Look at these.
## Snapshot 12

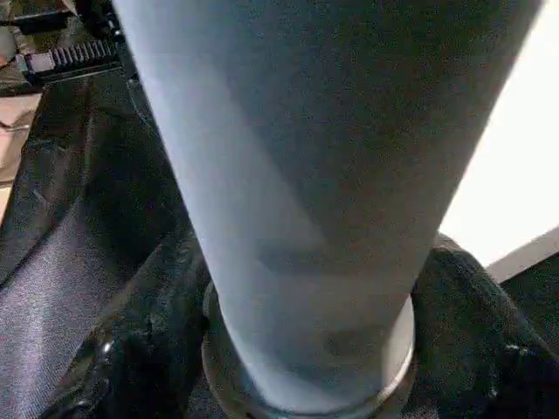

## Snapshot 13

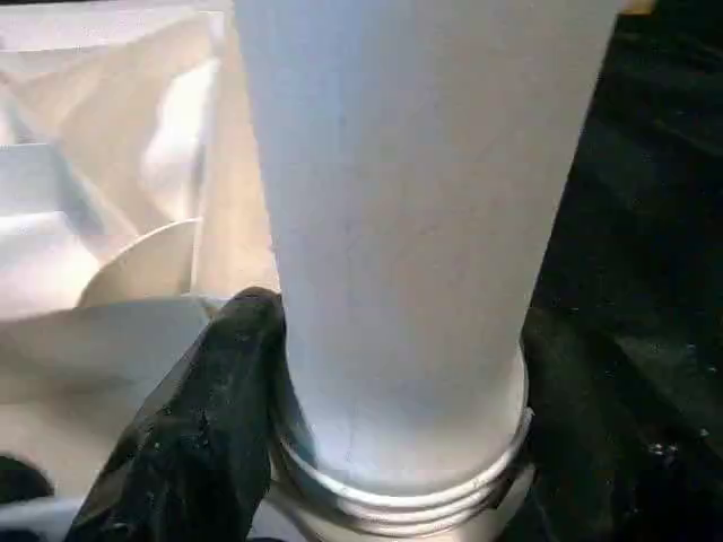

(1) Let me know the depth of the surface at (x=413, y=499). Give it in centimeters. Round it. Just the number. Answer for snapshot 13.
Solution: 8
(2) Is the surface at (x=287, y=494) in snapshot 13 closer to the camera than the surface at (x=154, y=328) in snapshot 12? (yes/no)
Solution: no
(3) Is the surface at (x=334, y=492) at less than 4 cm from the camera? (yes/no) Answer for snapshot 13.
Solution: no
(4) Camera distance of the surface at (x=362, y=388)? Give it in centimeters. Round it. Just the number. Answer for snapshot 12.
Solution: 8
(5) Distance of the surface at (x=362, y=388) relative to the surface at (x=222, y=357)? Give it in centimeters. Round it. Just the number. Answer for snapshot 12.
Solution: 4
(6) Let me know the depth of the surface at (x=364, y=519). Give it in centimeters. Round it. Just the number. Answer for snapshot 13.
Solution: 8
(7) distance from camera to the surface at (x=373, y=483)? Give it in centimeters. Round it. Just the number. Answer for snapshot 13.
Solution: 8
